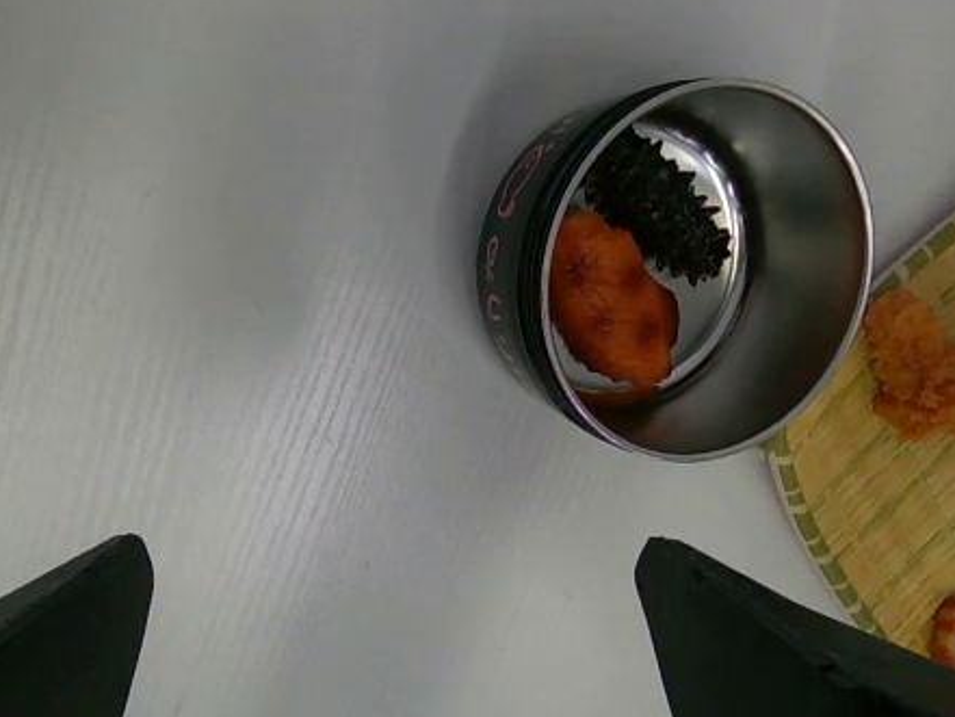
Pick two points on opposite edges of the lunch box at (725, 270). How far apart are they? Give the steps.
Physical size ~ 12.9 cm
Endpoints: (475, 270), (871, 270)
Size in pixels = 871 - 475 = 396 px
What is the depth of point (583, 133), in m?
0.255
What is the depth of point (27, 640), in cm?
10.0
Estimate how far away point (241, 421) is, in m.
0.297
